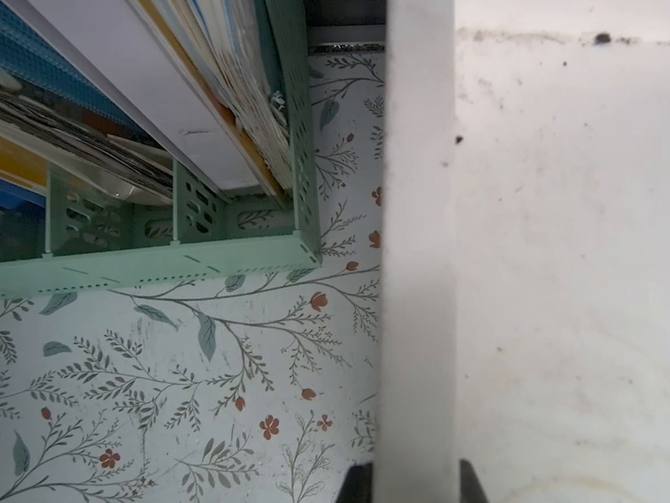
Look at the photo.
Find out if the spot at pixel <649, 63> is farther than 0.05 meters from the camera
yes
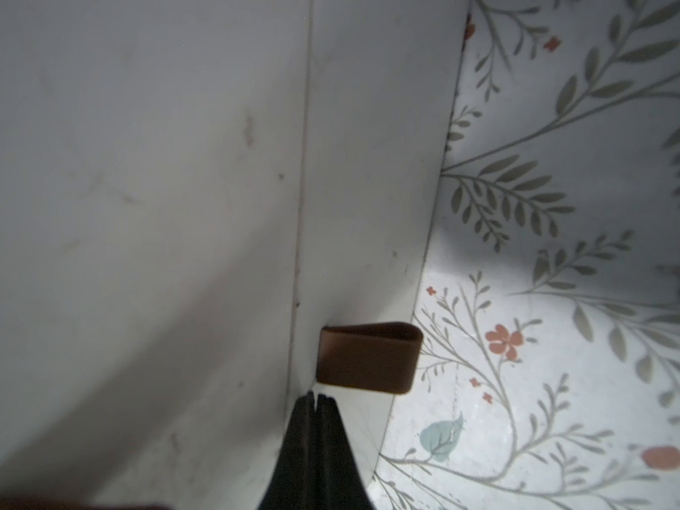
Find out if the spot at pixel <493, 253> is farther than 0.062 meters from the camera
yes
